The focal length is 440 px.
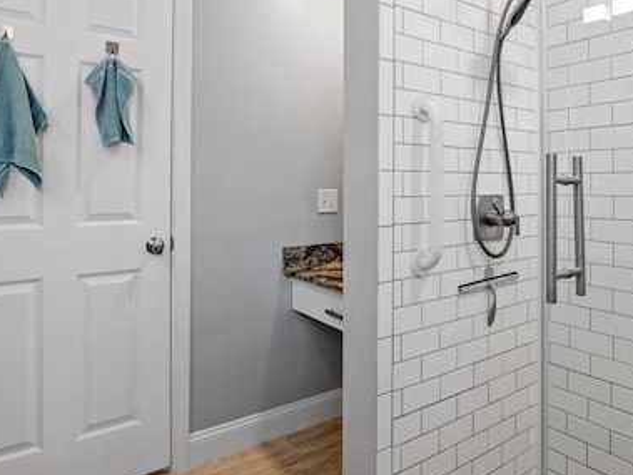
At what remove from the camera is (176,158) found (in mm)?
1991

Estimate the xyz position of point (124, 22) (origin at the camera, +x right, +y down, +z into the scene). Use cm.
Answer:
(-77, -89, 185)

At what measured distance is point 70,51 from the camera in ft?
5.82

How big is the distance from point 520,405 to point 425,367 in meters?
0.52

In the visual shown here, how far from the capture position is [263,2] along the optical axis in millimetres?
2092

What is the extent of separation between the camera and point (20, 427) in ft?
6.11

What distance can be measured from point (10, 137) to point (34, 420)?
3.43 ft

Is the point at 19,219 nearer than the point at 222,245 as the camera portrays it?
Yes

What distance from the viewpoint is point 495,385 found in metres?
1.59

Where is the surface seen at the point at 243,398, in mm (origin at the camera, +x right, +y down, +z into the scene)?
(-322, 752, 2246)

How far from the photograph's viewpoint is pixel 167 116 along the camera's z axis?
6.43 feet

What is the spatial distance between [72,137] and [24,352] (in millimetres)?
811

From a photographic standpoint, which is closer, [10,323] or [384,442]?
[384,442]

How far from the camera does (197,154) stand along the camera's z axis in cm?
204

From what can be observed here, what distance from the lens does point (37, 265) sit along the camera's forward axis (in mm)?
1822

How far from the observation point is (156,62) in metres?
1.92

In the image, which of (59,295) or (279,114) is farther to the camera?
(279,114)

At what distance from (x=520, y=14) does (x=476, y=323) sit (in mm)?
1051

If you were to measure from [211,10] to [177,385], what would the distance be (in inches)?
65.8

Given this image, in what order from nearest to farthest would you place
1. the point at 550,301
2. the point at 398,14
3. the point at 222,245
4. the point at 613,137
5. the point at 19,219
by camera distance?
the point at 613,137, the point at 550,301, the point at 398,14, the point at 19,219, the point at 222,245

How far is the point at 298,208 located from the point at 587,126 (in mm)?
1674

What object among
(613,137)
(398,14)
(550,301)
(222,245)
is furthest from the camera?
(222,245)

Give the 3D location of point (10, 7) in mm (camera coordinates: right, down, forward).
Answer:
(-1081, -838, 1684)
